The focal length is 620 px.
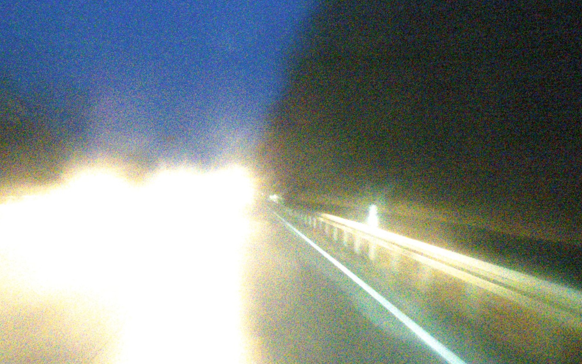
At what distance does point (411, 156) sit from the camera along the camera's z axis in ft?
91.6

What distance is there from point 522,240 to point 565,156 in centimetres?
342

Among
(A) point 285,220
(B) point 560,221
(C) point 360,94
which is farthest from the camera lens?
(C) point 360,94

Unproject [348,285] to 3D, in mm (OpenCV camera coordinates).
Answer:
(942, 1601, 10182)

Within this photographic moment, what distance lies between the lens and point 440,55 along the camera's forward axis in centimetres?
2159

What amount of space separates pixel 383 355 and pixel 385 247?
7.87 m

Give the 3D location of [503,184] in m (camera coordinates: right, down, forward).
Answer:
(4.77, 0.06, 14.17)

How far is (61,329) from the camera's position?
22.4ft

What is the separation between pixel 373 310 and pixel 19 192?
8.67m

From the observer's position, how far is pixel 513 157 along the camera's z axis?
50.3ft

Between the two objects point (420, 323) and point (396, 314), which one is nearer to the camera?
point (420, 323)

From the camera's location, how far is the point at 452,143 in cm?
1977

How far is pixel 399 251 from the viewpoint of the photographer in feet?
37.2

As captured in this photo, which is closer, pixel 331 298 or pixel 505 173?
pixel 331 298

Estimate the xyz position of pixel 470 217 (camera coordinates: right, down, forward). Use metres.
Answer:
(3.77, 0.72, 13.28)

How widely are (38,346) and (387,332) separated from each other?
364 cm

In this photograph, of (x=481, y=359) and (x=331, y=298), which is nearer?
(x=481, y=359)

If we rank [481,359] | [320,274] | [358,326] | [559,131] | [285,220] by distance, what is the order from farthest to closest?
[285,220] > [559,131] > [320,274] > [358,326] > [481,359]

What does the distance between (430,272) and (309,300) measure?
123 inches

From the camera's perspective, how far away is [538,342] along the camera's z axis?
6447 mm

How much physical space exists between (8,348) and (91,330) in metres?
0.89

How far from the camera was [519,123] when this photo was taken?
15.3 metres

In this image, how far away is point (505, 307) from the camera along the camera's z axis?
805 cm
